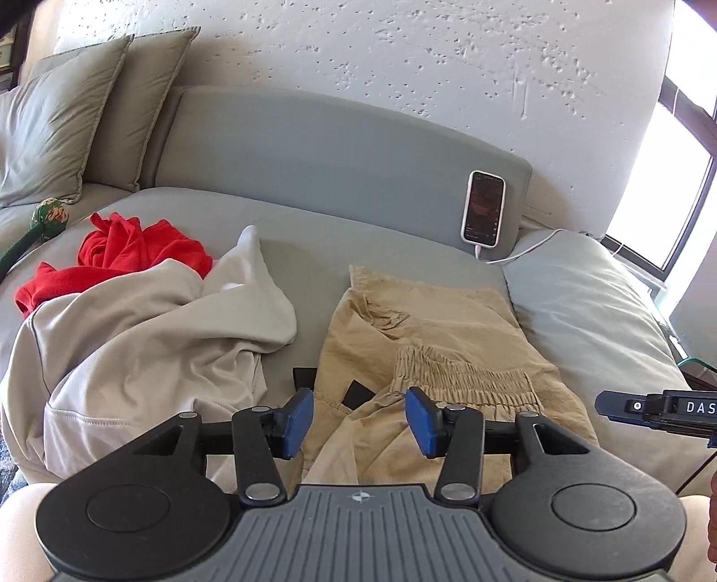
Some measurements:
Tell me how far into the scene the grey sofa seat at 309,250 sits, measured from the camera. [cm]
Approximately 51.4 cm
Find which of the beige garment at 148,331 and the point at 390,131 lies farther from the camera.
The point at 390,131
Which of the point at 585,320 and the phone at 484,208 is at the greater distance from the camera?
The phone at 484,208
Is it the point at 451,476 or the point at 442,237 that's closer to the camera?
The point at 451,476
